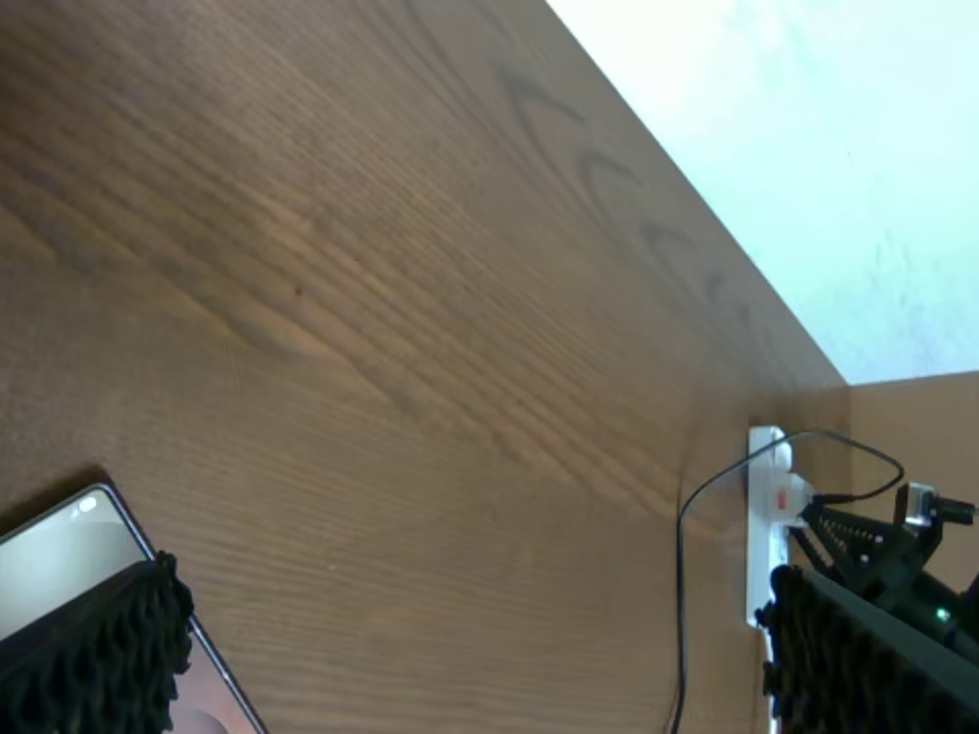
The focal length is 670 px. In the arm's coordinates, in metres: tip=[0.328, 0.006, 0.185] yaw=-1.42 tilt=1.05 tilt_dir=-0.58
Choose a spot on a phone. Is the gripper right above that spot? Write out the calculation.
Phone: pixel (82, 541)
Spot straight below the gripper: (42, 558)
Error right in the picture ~ 0.011 m
Error up in the picture ~ 0.005 m
Picture right, in the arm's axes = (cos(yaw), sin(yaw)) = (cos(-1.42), sin(-1.42)) = (0.150, -0.989)
Picture up, in the arm's axes = (-sin(yaw), cos(yaw)) = (0.989, 0.150)
Move = error right * picture right + error up * picture up = 0.011 * (0.150, -0.989) + 0.005 * (0.989, 0.150) = (0.007, -0.010) m
New position = tip + move = (0.328, 0.006) + (0.007, -0.010) = (0.335, -0.004) m
Distance to move = sqrt(0.007**2 + (-0.010)**2) = 0.012 m
Lined up (within 0.02 m)? 0.012 < 0.02, so yes
